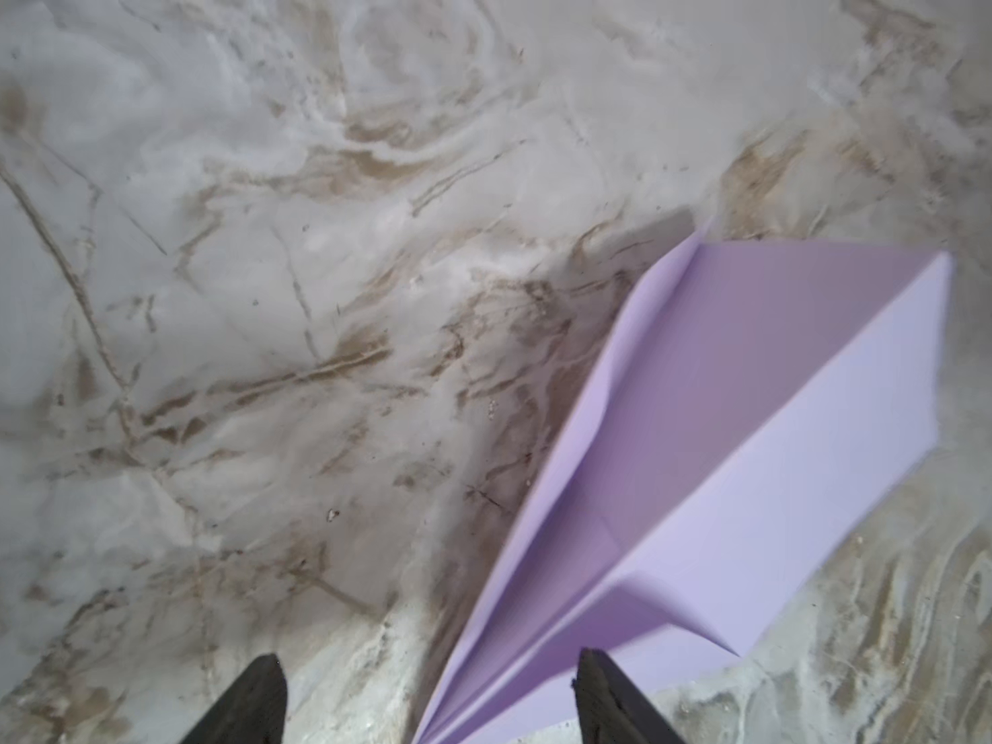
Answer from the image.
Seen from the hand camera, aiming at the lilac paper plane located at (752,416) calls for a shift up.
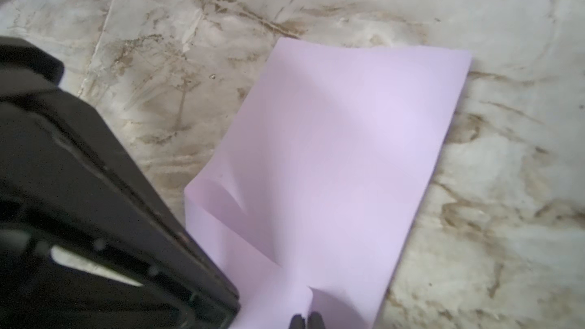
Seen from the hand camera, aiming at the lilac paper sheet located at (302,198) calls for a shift up.
